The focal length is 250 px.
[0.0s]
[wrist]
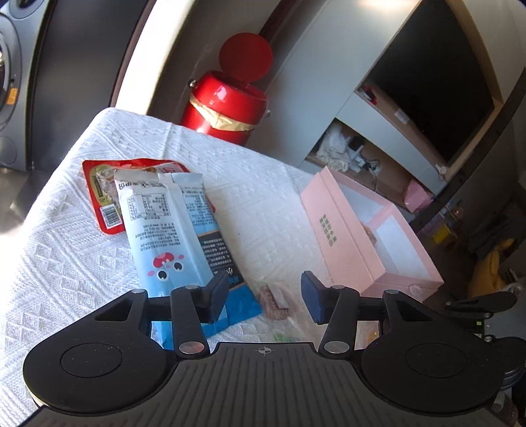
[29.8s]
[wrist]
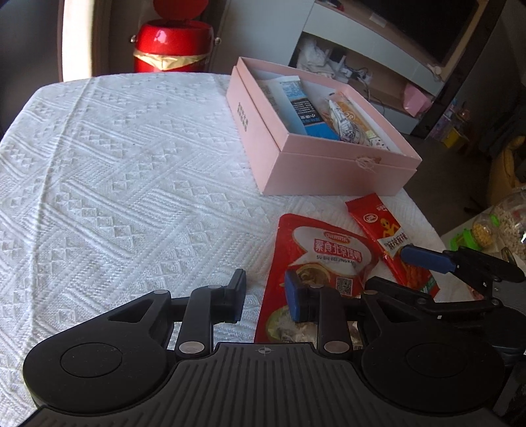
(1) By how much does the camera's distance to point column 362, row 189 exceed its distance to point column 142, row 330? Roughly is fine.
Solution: 20 centimeters
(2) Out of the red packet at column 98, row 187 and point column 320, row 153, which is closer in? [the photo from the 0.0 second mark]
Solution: the red packet at column 98, row 187
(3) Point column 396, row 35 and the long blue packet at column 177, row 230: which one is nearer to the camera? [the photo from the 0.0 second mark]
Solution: the long blue packet at column 177, row 230
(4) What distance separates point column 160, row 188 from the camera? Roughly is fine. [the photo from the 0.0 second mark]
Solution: 19 centimeters
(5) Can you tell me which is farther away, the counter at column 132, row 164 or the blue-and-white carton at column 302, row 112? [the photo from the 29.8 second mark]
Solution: the blue-and-white carton
